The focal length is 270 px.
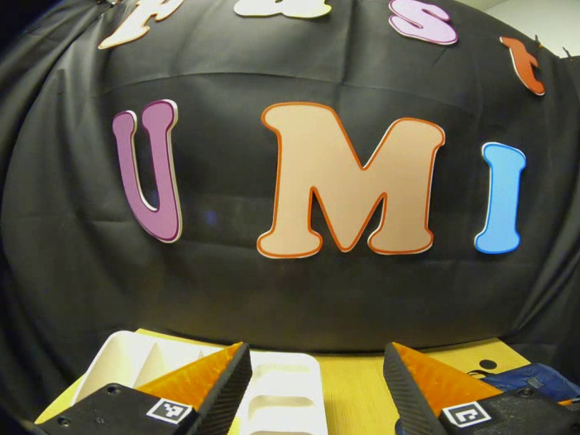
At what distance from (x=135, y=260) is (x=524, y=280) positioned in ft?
3.090

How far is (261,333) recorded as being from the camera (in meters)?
0.492

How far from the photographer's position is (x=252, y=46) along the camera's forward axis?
0.379 metres

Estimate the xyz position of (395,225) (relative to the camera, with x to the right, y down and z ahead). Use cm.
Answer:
(18.8, 1.4, 44.5)

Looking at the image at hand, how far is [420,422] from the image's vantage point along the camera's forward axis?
60 mm

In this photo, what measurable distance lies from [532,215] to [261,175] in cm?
65.8

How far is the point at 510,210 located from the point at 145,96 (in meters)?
0.803

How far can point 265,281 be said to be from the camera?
1.487ft

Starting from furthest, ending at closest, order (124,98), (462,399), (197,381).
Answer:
(124,98) → (197,381) → (462,399)

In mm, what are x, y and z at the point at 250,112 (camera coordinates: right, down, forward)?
(-69, -194, 400)

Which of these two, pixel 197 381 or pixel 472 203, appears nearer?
pixel 197 381

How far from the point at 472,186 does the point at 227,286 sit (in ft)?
1.754

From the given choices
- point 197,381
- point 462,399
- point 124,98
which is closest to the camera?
point 462,399

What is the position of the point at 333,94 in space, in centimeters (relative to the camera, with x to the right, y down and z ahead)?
(6.8, -24.1, 40.5)

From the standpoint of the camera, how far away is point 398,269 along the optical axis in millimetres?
462

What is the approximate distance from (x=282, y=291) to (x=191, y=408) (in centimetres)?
40.3

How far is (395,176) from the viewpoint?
43.2 cm

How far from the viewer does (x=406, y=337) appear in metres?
0.494

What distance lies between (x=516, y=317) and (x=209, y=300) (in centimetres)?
81.2

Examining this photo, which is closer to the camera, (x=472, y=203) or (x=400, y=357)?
(x=400, y=357)

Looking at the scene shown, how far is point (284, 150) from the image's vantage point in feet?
1.344

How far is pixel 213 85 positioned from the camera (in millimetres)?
386
